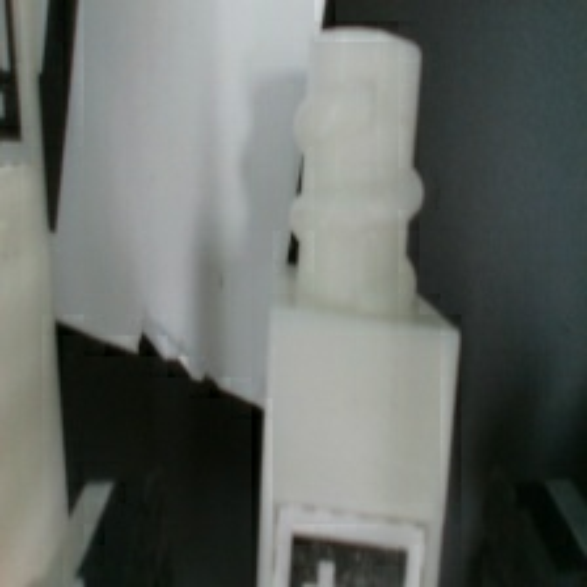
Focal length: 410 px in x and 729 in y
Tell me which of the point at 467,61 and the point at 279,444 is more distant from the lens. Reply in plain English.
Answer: Of the point at 467,61 and the point at 279,444, the more remote from the camera is the point at 467,61.
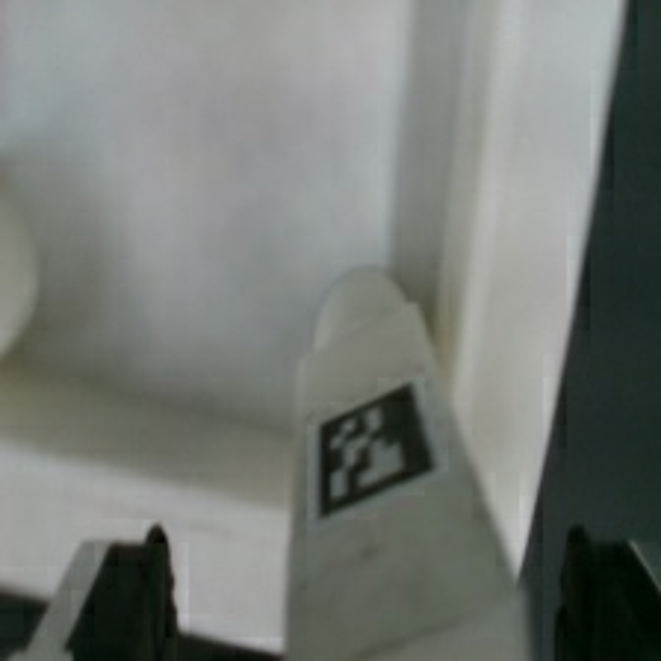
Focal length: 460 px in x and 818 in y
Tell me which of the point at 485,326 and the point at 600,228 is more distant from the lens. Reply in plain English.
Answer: Of the point at 485,326 and the point at 600,228, the more remote from the camera is the point at 600,228.
